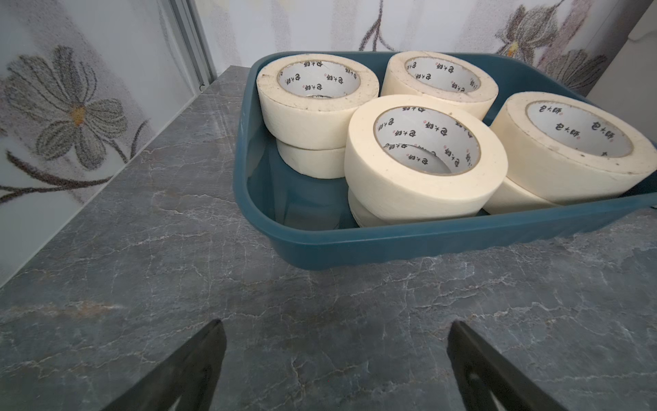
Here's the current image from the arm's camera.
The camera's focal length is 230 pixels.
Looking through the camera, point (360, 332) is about 16.2 cm away.
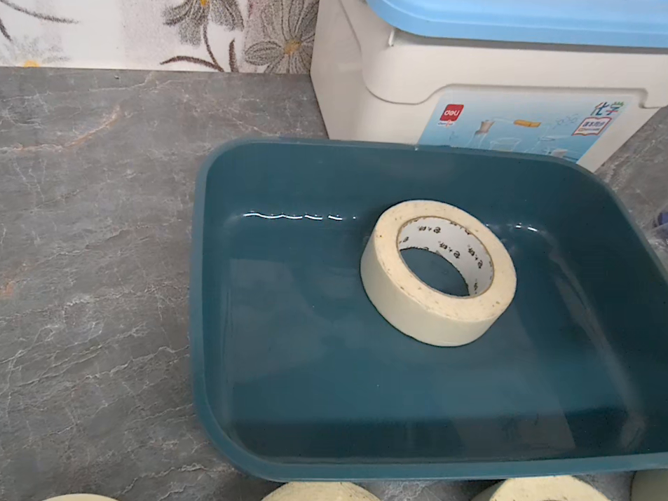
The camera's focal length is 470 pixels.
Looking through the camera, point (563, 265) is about 47.0 cm away.
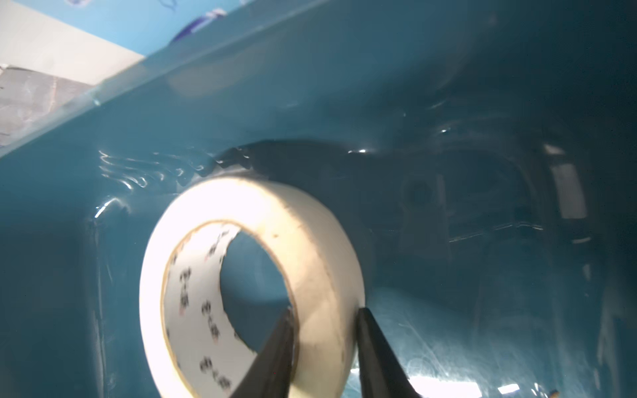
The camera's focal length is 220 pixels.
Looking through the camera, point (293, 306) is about 7.9 cm away.
